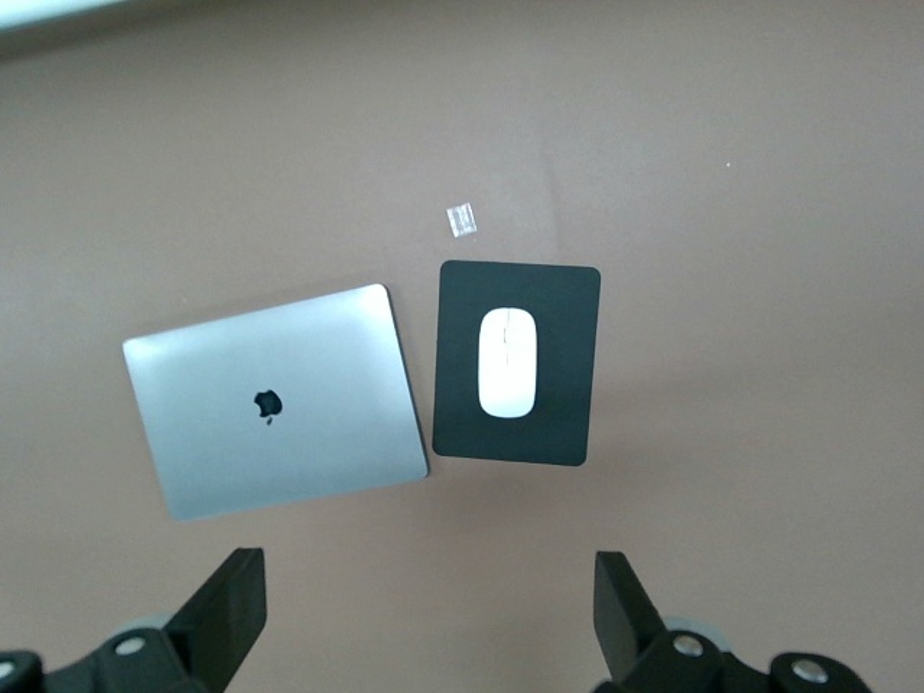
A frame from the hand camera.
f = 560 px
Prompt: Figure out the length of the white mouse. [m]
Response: Roughly 0.115 metres.

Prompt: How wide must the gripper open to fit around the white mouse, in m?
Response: Roughly 0.060 metres.

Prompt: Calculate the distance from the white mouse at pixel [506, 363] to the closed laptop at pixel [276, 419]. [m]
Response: Roughly 0.253 metres.

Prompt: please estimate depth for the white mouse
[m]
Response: Roughly 0.582 metres.

